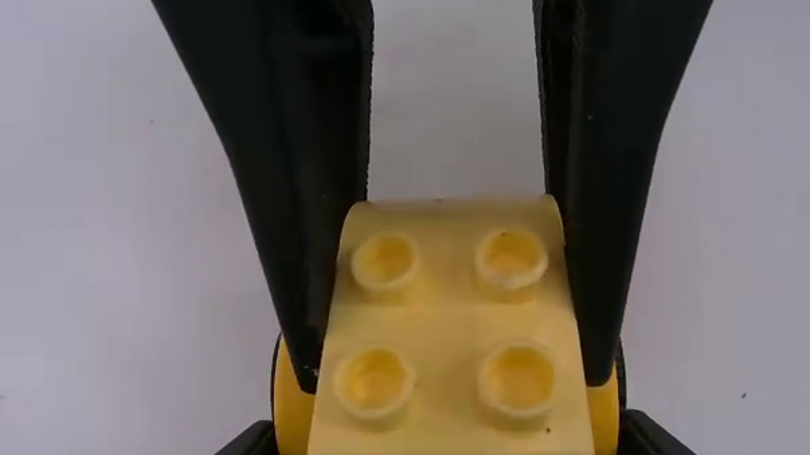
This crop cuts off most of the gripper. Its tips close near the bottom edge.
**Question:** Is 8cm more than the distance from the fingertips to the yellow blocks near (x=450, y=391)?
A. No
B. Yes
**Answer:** B

